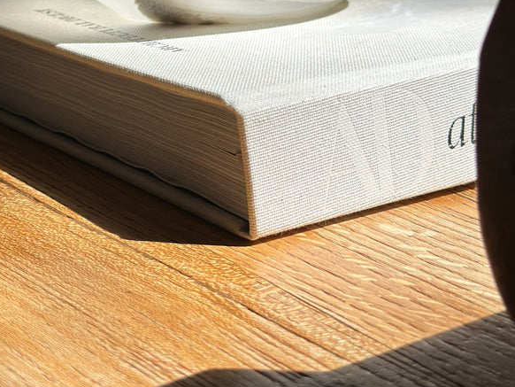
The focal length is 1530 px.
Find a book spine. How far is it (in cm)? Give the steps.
Position in the image: (359, 150)
Edges: (248, 182), (474, 117)
Size in pixels = sqrt((474 - 248)^2 + (182 - 117)^2) = 235 px
Actual size ≈ 9.0 cm
Distance from the camera = focal length * actual size / size in pixels = 1530 * 9.0 / 235 = 58.6 cm
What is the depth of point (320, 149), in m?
0.57
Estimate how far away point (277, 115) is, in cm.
56.4
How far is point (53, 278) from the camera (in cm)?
54.3
